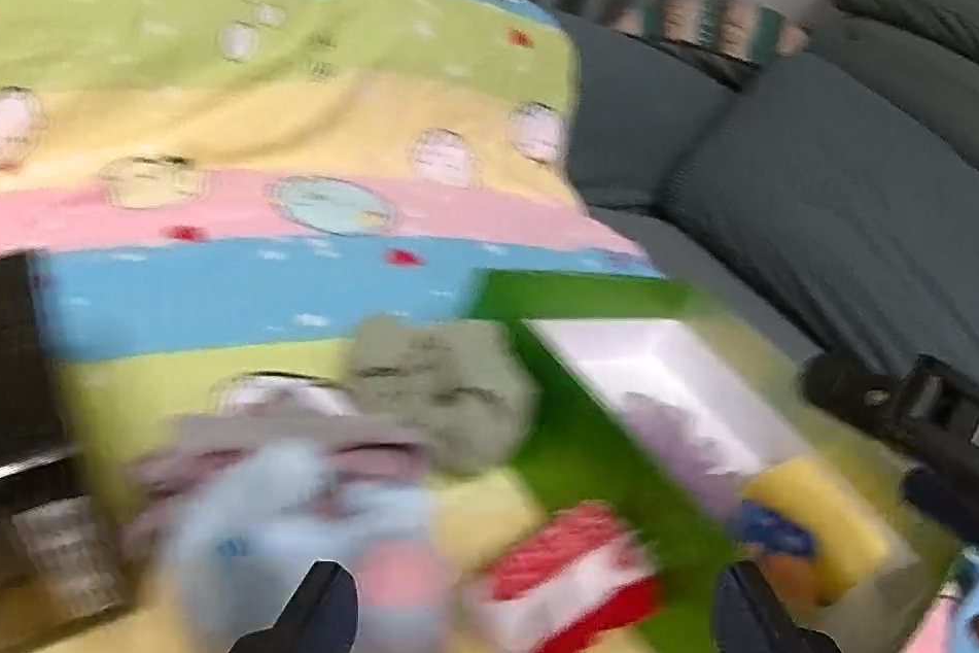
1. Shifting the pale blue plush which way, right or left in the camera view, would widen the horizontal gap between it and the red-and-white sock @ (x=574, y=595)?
left
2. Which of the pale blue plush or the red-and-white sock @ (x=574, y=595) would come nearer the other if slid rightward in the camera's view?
the pale blue plush
